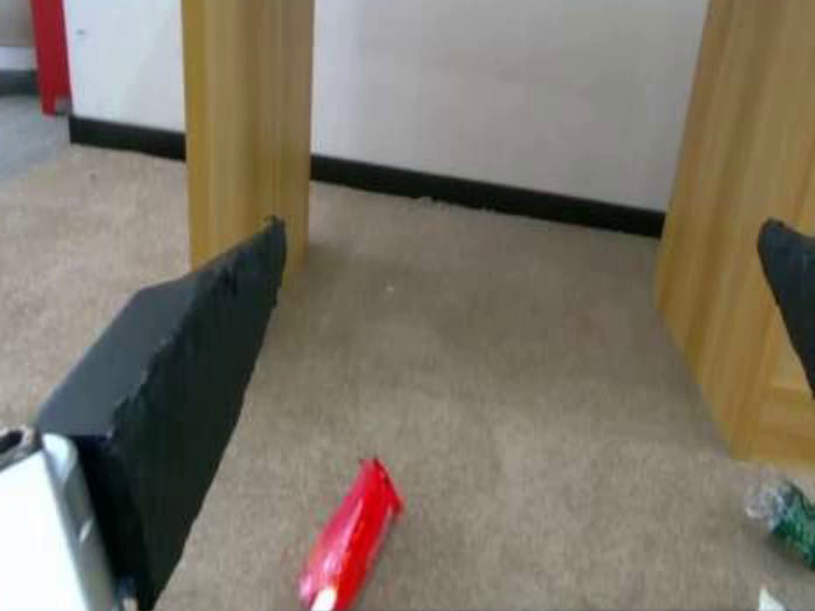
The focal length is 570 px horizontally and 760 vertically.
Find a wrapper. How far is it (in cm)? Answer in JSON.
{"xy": [351, 536], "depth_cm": 48.2}
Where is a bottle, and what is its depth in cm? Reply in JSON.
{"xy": [812, 529], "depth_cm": 57.0}
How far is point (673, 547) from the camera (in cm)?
59.5
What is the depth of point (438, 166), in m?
1.25
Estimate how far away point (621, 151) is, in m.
1.24
